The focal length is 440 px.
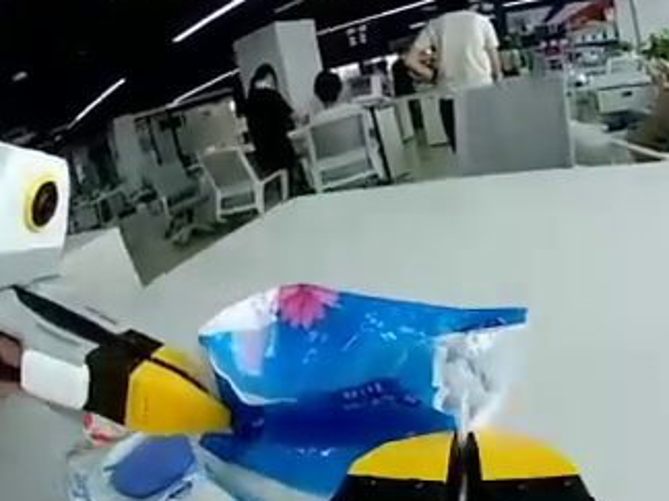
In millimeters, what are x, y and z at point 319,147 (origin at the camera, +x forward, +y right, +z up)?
(3042, -126, 723)

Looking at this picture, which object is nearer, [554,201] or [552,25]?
[554,201]

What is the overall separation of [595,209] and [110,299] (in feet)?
7.18

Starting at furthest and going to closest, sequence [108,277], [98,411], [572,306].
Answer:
[108,277] → [572,306] → [98,411]

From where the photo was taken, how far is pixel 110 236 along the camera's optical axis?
207.7 cm

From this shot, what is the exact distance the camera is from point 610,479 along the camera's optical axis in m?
0.21

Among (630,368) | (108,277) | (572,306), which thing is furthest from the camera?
(108,277)

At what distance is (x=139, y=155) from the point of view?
18.421ft

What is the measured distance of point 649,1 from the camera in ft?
12.09

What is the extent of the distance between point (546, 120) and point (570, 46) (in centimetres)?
464.6

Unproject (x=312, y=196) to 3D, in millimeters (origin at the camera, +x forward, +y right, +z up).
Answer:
(1237, -64, 151)

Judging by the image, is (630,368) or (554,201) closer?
(630,368)

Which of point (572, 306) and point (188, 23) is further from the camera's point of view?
point (188, 23)

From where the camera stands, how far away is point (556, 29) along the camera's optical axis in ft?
15.55

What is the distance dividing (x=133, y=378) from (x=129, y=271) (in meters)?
2.25

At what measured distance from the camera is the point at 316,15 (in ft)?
19.36

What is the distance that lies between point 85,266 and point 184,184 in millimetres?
3300

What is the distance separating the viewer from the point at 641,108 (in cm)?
211.0

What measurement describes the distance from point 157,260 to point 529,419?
4588 mm

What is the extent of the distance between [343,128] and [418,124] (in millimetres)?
2988

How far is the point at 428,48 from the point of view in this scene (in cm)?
255.2

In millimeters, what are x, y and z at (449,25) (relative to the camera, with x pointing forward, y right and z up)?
(2391, 647, 1407)

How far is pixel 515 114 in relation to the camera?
57.64 inches
